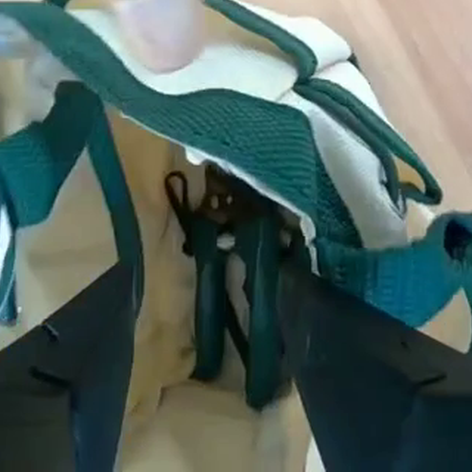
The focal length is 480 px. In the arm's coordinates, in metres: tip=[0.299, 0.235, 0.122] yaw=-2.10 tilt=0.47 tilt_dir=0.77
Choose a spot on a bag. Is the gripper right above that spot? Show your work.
Bag: at (14, 68)
Where the gripper would land: (314, 183)
Error right in the image ≈ -0.056 m
Error up in the image ≈ 0.048 m
Image right, in the arm's axes = (cos(yaw), sin(yaw)) = (cos(-2.10), sin(-2.10)) = (-0.505, -0.863)
Image up, in the arm's axes = (-sin(yaw), cos(yaw)) = (0.863, -0.505)
Move = error right · image right + error up · image up = -0.056 · (-0.505, -0.863) + 0.048 · (0.863, -0.505) = (0.070, 0.024) m
Target = tip + move = (0.299, 0.235) + (0.070, 0.024) = (0.369, 0.259) m
Length of the move = √(0.070² + 0.024²) = 0.074 m
Lined up (within 0.02 m)? 0.074 ≥ 0.02, so no
